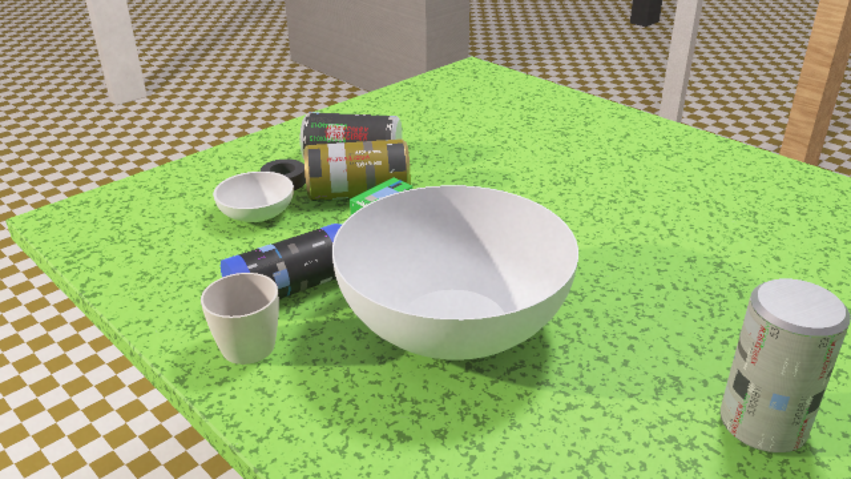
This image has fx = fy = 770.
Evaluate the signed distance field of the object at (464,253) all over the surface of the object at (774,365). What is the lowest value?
13 cm

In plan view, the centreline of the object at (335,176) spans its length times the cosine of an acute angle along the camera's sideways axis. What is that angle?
8°

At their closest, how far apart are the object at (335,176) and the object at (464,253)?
13 cm

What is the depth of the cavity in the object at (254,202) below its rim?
3 cm

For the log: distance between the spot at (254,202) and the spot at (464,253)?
29 cm

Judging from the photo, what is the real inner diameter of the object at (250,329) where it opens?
6 cm

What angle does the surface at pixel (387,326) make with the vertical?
15°

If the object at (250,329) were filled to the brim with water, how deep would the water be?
6 cm

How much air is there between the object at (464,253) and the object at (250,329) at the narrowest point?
5 cm

